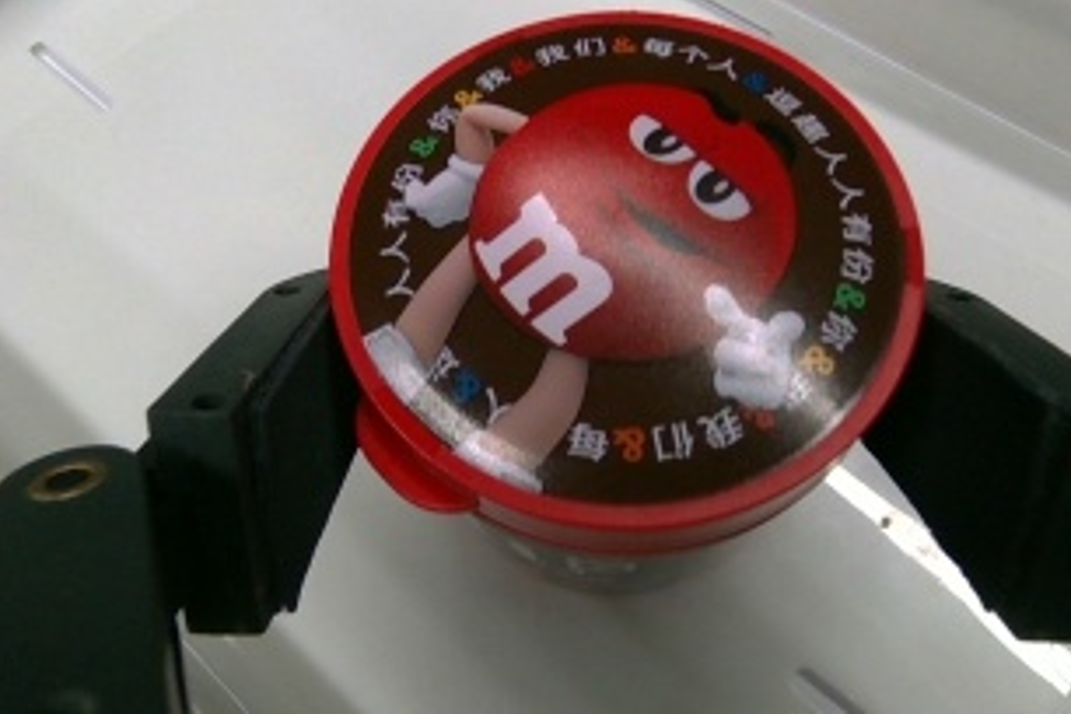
- The red cartoon lid width? (Unit: inches)
- 2.5 in
- Camera distance of the red cartoon lid? (Unit: inches)
- 3.2 in
